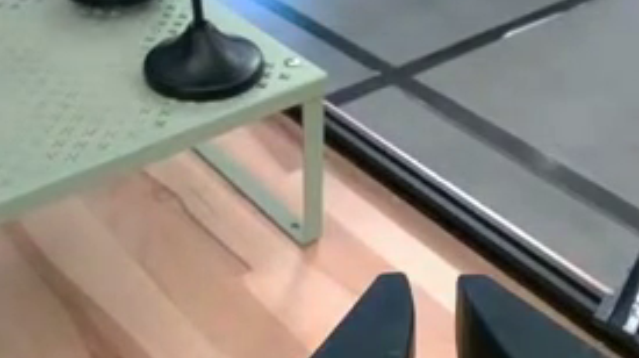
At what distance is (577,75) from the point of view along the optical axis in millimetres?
2335

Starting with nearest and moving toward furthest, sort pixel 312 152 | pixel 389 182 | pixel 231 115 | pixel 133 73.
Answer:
pixel 231 115 → pixel 133 73 → pixel 312 152 → pixel 389 182

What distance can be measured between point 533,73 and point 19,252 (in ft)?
6.768

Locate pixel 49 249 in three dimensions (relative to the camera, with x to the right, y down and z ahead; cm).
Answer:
(-18.2, 4.8, 52.7)

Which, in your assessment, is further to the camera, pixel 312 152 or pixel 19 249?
pixel 19 249

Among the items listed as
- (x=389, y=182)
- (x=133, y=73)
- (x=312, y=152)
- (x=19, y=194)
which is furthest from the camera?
(x=389, y=182)

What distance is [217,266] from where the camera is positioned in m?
0.513

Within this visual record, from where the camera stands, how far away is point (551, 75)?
233.6 cm

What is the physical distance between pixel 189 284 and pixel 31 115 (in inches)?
5.96

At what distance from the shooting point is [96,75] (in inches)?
17.38

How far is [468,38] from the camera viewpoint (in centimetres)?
253.5

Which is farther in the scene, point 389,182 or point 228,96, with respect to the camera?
point 389,182

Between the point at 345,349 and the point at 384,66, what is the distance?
235.7 centimetres

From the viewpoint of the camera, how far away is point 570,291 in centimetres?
47.0

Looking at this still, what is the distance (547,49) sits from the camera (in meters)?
2.471

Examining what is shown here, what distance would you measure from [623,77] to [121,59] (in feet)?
7.115

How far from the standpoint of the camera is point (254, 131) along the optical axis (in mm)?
633

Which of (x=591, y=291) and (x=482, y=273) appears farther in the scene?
(x=482, y=273)

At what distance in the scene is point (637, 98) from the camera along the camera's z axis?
223.4cm

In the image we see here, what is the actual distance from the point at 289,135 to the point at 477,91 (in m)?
1.729

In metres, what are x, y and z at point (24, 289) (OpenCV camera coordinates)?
(-0.188, 0.071, 0.498)

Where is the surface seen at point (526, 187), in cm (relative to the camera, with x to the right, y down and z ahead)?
(53.3, 2.1, 190.6)

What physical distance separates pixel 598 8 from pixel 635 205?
3.707 feet
